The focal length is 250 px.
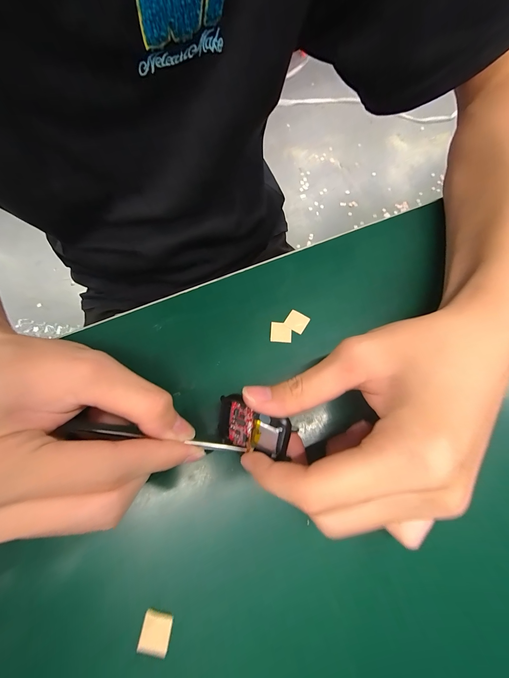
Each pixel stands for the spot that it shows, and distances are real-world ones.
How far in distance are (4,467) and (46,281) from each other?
50.9 centimetres

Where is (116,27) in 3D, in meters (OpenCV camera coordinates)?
(-0.096, -0.218, 0.174)

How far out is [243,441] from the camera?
0.153 metres

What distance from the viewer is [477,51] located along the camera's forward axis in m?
0.173

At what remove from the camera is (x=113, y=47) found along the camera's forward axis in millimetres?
184

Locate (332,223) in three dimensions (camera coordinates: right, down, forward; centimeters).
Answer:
(36.4, -53.7, 116.2)

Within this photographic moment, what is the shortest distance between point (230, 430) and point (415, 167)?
1.631 meters

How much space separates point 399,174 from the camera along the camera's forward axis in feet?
4.109

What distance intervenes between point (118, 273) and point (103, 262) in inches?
0.89

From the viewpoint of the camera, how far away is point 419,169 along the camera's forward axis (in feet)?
4.056

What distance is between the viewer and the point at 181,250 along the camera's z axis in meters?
0.366

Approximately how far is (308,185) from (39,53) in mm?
1248

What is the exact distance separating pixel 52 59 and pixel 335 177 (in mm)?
1344

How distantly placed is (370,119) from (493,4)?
1571 millimetres

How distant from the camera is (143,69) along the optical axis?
0.620 ft

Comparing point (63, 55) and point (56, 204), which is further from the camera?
point (56, 204)

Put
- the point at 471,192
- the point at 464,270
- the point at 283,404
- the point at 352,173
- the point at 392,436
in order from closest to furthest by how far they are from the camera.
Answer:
the point at 392,436, the point at 283,404, the point at 464,270, the point at 471,192, the point at 352,173

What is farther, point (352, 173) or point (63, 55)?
point (352, 173)

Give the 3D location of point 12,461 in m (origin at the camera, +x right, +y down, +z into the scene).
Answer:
(-0.091, 0.046, 0.095)

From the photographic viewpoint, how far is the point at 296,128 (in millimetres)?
1332

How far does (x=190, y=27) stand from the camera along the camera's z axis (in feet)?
0.559

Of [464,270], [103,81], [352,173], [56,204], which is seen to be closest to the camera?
[464,270]

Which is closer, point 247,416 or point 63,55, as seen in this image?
point 247,416
